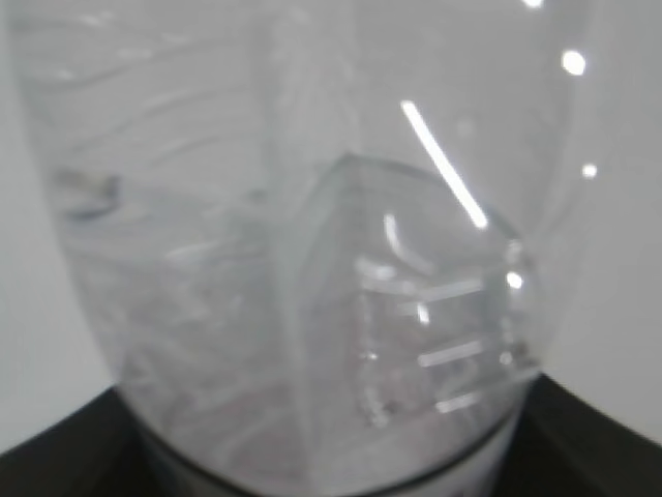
70 cm — is pixel (9, 32) closer than that to the camera? Reply YES or NO.
Answer: YES
what is distance of pixel (588, 357) to the camera
[cm] Just the number.
Answer: 29.6
How far back from the lens is pixel (12, 128), in cm? Just the number.
Answer: 32.1
Taking pixel (7, 387) as the closer one, how much farther is pixel (8, 54), in cm? Just the number.
Answer: 5.8
Give me the range from the camera to pixel (42, 322). [cm] Just the number.
Answer: 26.2
Say the depth of pixel (619, 321). [cm] Just the number.
Answer: 30.4
